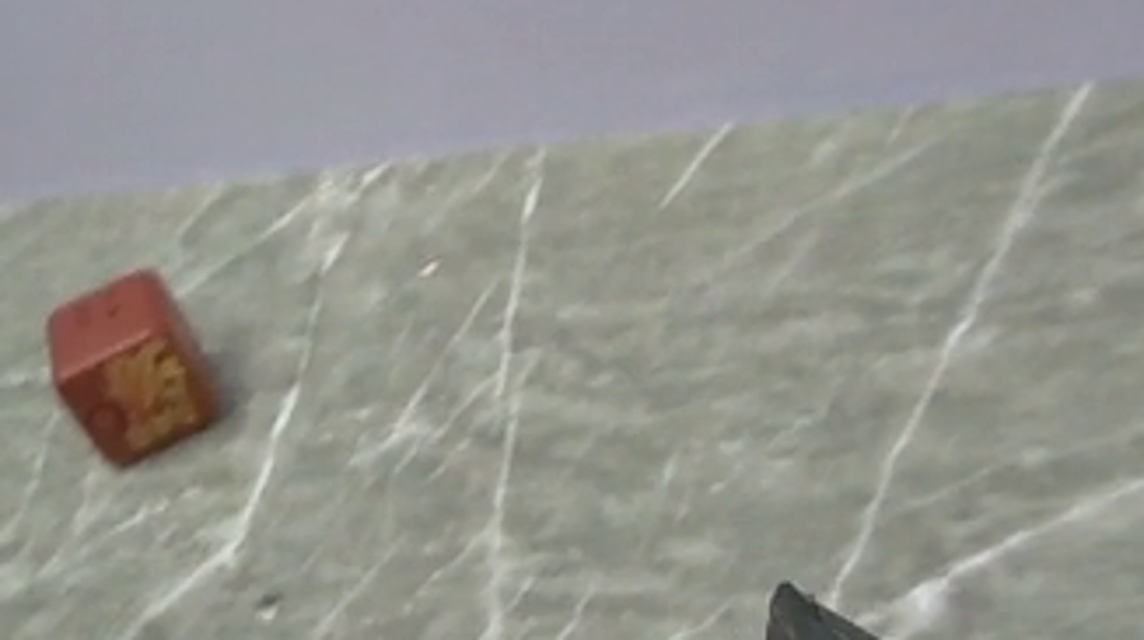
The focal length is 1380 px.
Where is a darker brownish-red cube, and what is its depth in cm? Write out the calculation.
Position in the image: (134, 379)
Edge pixels: (91, 294), (166, 444)
Size in the image = √((166 - 91)² + (444 - 294)²) = 168 px
Actual size ≈ 7.4 cm
Depth = focal length × actual size / size in the image = 1380 × 7.4 / 168 = 60.8 cm
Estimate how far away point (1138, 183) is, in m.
0.515
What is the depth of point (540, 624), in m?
0.470
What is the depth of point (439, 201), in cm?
67.3
